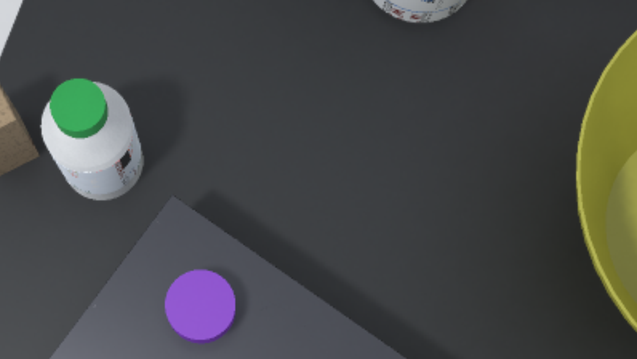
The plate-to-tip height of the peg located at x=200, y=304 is 17 mm.
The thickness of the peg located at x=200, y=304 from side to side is 38 mm.
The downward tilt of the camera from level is 74°.
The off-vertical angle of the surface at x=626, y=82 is 24°.
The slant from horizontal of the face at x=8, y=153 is 90°.
